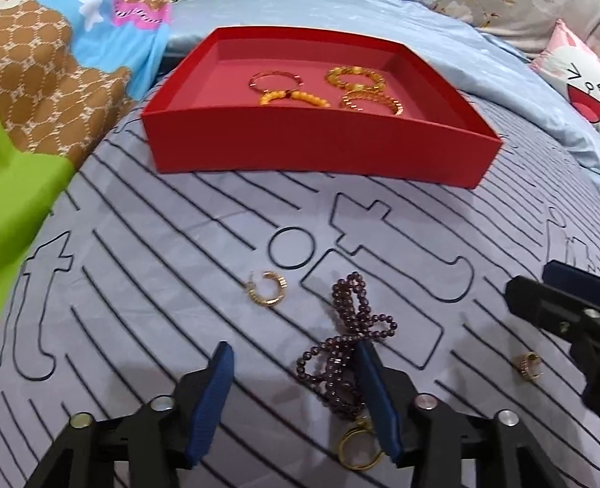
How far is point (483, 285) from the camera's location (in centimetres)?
15.2

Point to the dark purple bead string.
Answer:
[348, 342]

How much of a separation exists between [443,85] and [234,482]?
33.3 centimetres

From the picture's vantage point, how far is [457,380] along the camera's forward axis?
11.9cm

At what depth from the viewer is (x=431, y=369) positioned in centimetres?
12.2

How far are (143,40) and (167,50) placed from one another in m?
0.040

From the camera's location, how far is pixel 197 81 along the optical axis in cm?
24.4

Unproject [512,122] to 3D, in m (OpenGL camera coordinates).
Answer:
(0.313, 0.188, -0.322)

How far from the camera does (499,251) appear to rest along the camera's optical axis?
0.553 feet

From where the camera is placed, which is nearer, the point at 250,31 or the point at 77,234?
the point at 77,234

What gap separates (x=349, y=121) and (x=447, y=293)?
0.364 feet

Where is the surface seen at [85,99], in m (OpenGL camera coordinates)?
(-0.212, 0.152, -0.210)

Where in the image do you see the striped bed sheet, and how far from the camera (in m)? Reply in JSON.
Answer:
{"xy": [151, 294], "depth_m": 0.131}

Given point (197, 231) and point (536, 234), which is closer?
point (197, 231)

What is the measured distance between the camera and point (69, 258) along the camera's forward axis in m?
0.136

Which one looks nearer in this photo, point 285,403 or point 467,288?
point 285,403

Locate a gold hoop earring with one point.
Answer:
(268, 288)

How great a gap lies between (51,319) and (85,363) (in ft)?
0.122

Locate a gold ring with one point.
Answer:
[358, 449]

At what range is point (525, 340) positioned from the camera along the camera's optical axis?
13.2 cm

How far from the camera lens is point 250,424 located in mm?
103
